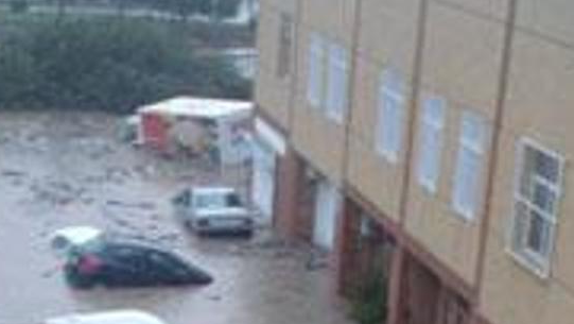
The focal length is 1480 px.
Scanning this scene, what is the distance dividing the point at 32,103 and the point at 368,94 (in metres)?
26.1

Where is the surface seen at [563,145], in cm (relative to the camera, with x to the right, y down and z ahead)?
(362, -22, 1930)

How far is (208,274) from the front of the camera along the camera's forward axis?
32003mm

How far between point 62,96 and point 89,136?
4549 millimetres

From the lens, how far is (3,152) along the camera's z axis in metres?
44.8

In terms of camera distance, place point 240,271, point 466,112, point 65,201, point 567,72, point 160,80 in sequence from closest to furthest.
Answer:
point 567,72, point 466,112, point 240,271, point 65,201, point 160,80

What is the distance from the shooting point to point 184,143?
150ft

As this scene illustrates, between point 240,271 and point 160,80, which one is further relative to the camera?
point 160,80

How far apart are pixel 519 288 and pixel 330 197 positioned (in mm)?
13249

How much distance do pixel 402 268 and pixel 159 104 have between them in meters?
22.7

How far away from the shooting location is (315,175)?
1341 inches

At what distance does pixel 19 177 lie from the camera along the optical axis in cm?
4127

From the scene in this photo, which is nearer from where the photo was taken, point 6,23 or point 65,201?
point 65,201

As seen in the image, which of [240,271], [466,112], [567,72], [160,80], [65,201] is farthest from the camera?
[160,80]

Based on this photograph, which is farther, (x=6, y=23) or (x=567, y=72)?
(x=6, y=23)

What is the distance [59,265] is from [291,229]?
18.9 ft

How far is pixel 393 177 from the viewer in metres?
26.6

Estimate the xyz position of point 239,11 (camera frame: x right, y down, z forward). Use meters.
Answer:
(-2.34, -7.38, 72.74)

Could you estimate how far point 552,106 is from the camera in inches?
774

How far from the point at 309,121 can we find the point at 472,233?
10.3m

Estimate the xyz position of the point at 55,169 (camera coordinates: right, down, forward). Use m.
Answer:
(-6.62, 0.21, 42.66)

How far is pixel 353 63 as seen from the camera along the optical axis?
95.4 ft

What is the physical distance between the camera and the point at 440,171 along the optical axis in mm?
24201
